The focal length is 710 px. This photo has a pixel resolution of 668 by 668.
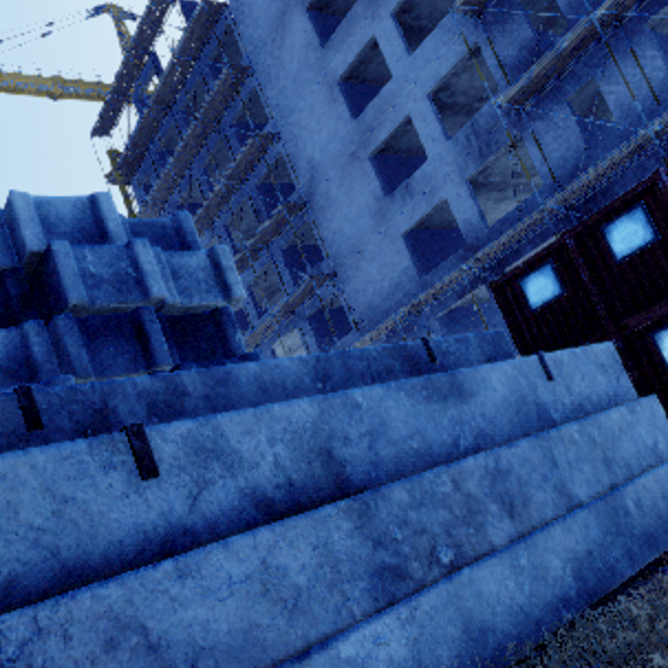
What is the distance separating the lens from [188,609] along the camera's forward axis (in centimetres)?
178

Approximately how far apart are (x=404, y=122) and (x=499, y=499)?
98.8 feet

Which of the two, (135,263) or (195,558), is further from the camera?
(135,263)

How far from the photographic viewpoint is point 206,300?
4.46 m

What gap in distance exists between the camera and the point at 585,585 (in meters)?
2.92

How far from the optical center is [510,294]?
18.2 meters

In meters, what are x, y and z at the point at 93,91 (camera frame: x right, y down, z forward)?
(-22.86, -22.56, 69.45)

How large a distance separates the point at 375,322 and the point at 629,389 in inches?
1159

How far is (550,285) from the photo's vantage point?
1735cm

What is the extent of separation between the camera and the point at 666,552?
341 centimetres

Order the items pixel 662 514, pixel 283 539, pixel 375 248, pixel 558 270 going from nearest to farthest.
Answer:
pixel 283 539 < pixel 662 514 < pixel 558 270 < pixel 375 248

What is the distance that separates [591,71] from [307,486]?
25.5 meters

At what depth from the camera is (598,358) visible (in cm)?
405

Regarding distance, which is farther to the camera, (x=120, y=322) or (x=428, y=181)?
(x=428, y=181)

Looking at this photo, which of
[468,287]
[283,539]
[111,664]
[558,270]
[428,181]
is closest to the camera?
[111,664]

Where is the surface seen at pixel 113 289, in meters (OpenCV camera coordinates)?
(-1.24, -0.23, 3.99)

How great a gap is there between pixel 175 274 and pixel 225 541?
2725 mm

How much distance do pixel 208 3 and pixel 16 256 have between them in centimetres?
3877

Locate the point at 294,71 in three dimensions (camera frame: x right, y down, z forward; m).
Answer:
(-1.98, -12.56, 36.05)

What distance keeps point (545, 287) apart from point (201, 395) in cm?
1564

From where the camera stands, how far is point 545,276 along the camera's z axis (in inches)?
686

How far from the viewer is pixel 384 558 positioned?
7.51 ft

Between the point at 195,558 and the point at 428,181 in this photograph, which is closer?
the point at 195,558
